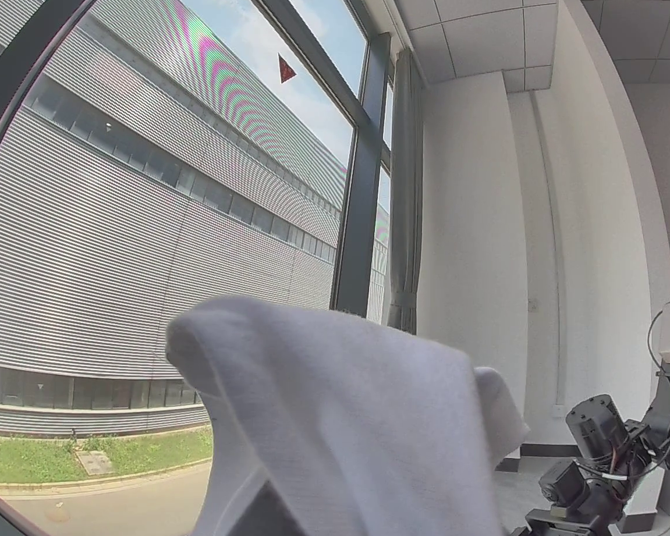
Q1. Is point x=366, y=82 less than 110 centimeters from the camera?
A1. no

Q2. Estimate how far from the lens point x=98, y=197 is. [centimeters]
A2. 60.5 centimeters

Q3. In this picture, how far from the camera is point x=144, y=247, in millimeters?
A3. 713 millimeters

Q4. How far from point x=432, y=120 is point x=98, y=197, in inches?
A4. 92.9 inches

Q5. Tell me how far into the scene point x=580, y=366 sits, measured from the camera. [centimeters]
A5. 156.6 centimeters

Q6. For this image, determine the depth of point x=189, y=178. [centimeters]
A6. 83.0 centimeters

